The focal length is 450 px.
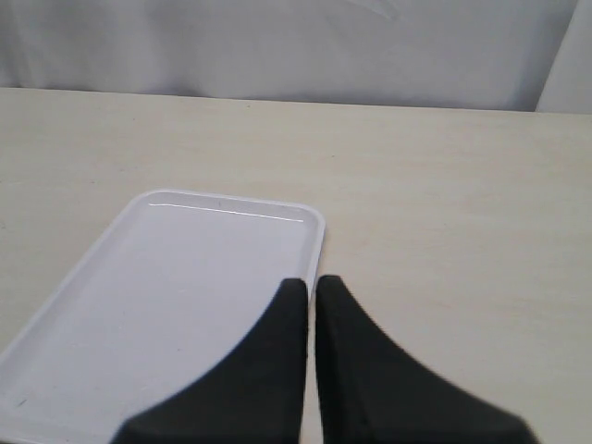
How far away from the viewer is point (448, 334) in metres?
0.34

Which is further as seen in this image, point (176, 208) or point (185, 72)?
point (185, 72)

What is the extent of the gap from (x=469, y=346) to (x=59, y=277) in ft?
1.05

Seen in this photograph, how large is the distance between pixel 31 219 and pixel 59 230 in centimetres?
3.6

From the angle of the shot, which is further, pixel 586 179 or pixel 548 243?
pixel 586 179

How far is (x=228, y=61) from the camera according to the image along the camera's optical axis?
64.9 cm

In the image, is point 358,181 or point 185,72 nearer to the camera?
point 358,181

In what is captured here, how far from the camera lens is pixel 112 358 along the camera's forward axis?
31.0 cm

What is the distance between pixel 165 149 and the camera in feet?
1.80

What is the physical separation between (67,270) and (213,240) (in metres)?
0.12

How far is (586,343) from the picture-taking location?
33.2 cm

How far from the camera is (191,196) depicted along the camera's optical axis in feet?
1.50

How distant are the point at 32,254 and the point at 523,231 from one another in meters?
0.44

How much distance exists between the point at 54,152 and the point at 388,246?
40.0 cm

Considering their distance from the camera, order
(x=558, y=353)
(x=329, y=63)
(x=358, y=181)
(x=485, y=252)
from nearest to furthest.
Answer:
1. (x=558, y=353)
2. (x=485, y=252)
3. (x=358, y=181)
4. (x=329, y=63)

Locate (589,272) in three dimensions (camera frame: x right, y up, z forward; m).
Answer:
(0.251, -0.059, 0.392)

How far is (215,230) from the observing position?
1.398ft

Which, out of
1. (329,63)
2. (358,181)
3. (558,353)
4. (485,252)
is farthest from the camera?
(329,63)

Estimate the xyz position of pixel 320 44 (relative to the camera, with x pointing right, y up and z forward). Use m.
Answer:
(0.035, 0.218, 0.628)

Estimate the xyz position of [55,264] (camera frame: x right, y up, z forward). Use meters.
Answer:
(-0.202, -0.051, 0.387)

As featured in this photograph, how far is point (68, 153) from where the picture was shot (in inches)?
21.21

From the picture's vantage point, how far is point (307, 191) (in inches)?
18.91

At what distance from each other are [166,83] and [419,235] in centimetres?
44.9
